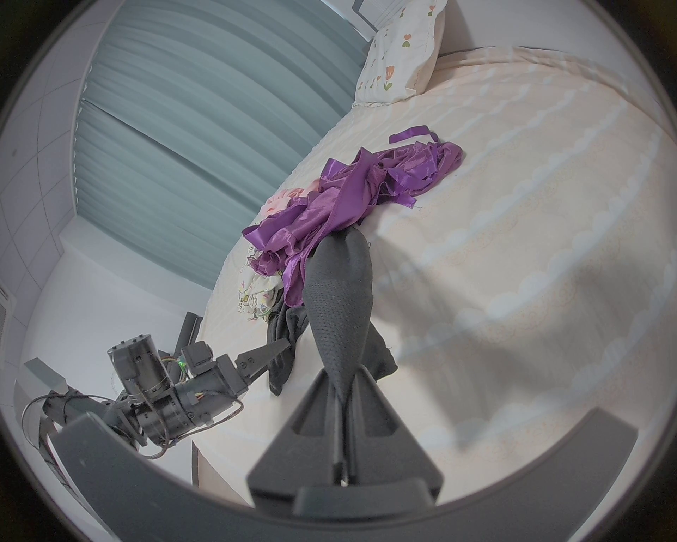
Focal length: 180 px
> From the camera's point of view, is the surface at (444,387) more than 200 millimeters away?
No.
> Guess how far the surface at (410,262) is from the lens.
The distance between the lens and the surface at (410,262) is 185 millimeters.
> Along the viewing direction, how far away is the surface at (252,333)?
Along the camera's viewing axis, the surface at (252,333) is 394 millimeters out.
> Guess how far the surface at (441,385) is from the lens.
The surface at (441,385) has a depth from the camera of 114 millimeters.
